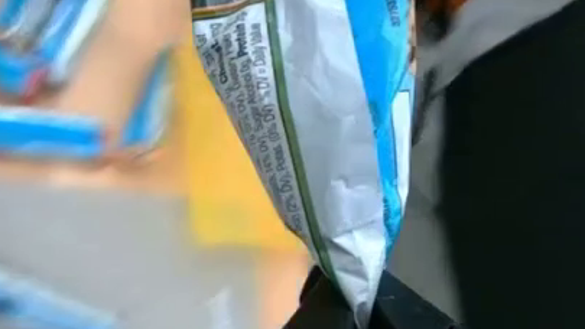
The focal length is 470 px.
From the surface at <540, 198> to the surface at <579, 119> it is 0.40 m.
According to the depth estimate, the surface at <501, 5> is 3.85 m from the camera.
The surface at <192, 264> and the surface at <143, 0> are 0.29 m apart.
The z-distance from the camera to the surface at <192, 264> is 0.46 m.
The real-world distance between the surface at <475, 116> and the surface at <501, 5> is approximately 1.83 m.
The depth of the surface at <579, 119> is 2.02 m.
